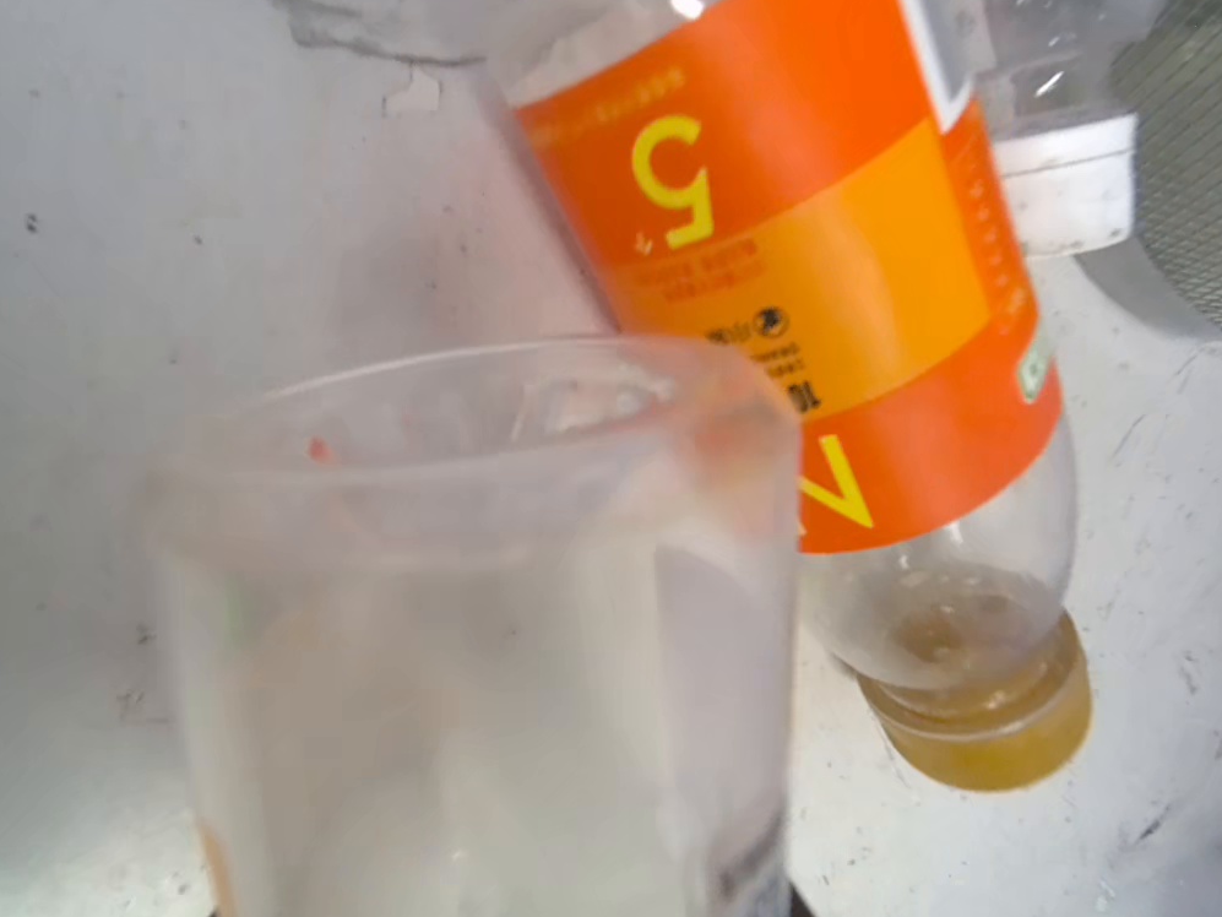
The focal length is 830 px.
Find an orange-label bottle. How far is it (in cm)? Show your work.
Location: (771, 175)
Endpoints: (717, 2), (965, 515)
Apparent size = sqrt((965 - 717)**2 + (515 - 2)**2) = 570 px
Real size ~ 7.3 cm
Distance = focal length * real size / apparent size = 830 * 7.3 / 570 = 10.6 cm
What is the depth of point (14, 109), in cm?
11.0
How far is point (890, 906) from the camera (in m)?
0.202
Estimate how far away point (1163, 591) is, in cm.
24.8
